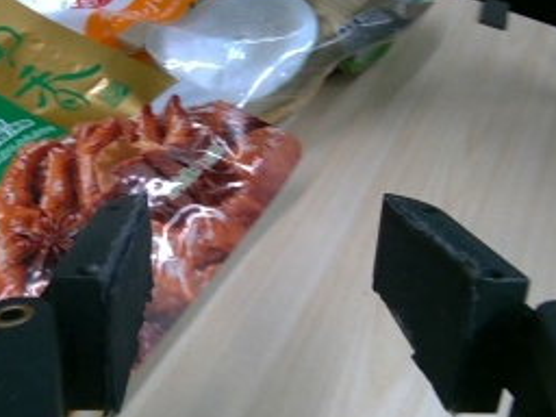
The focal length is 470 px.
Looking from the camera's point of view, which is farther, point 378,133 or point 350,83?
point 350,83

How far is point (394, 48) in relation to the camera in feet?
1.095

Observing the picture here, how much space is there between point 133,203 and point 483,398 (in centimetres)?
7.1

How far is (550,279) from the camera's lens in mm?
228

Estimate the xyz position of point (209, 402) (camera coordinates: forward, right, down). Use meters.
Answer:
(0.161, -0.024, 0.067)

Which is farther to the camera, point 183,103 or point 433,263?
point 183,103

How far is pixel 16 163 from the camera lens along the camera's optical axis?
0.190m

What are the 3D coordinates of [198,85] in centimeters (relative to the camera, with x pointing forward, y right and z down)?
(22.6, -3.9, -6.0)

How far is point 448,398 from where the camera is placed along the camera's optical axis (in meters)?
0.080

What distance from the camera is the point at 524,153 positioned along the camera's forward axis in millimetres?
285

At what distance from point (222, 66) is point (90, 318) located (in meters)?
0.183

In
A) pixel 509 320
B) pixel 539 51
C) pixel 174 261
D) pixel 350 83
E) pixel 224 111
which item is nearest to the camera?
pixel 509 320

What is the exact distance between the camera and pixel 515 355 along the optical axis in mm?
76

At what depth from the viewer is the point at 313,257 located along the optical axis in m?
0.209

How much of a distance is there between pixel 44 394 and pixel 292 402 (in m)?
0.129

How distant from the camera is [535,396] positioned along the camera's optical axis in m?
0.071

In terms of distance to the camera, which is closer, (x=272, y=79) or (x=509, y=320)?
(x=509, y=320)

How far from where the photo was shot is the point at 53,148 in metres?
0.197

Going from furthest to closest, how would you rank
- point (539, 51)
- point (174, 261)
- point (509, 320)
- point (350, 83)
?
point (539, 51)
point (350, 83)
point (174, 261)
point (509, 320)

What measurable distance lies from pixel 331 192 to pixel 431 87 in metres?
0.125

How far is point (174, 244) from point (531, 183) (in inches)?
7.76

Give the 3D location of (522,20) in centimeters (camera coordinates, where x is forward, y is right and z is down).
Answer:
(39.7, 19.4, -15.1)

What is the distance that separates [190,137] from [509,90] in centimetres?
22.5
